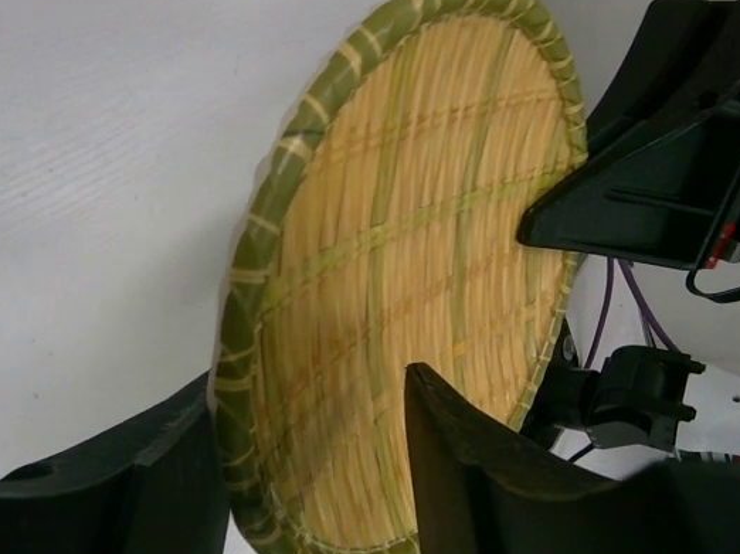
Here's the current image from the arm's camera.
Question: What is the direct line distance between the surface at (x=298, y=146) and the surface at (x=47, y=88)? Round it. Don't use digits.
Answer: twenty-two centimetres

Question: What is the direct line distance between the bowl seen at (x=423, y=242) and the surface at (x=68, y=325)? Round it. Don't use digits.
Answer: nineteen centimetres

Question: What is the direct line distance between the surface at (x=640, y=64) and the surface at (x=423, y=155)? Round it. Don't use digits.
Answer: fourteen centimetres

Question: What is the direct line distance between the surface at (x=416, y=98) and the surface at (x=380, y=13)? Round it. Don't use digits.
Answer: three centimetres

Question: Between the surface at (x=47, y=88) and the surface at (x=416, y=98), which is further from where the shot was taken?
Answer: the surface at (x=47, y=88)

